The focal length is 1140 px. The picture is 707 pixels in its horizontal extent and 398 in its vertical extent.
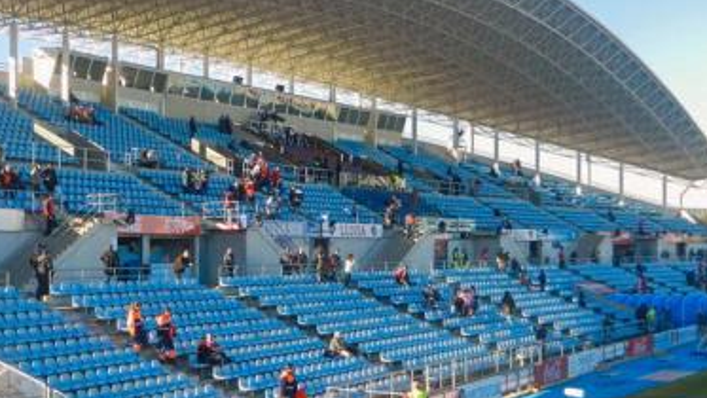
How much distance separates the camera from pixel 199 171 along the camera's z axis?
39389mm

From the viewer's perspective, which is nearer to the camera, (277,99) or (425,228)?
(425,228)

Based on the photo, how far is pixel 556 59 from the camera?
54.9 metres

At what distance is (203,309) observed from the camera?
91.7ft

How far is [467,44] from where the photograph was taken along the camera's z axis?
52.8 meters

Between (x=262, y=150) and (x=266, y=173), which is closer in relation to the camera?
(x=266, y=173)

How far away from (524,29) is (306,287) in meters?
22.7

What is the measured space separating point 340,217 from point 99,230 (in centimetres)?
1567

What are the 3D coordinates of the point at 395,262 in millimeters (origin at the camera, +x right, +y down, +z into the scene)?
(1570, 2393, 43320)

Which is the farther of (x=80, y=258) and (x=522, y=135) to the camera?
(x=522, y=135)

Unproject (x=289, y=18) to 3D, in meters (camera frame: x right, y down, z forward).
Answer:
(-2.77, -7.79, 48.98)

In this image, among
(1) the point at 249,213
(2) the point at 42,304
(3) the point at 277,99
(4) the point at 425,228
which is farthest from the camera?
(3) the point at 277,99

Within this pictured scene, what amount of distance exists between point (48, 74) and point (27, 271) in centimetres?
2019

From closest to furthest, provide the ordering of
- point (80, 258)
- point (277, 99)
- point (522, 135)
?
point (80, 258) → point (277, 99) → point (522, 135)

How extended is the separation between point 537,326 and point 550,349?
3453 mm

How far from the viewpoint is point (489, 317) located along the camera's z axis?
3812cm

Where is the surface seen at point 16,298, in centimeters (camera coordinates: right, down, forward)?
(-697, 206, 2350)

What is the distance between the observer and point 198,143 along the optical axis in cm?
4696

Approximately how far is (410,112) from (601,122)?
424 inches

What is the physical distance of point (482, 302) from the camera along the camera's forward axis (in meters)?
39.8

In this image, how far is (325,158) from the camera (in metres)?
52.9

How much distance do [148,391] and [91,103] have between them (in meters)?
27.2

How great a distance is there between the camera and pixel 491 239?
52568 mm
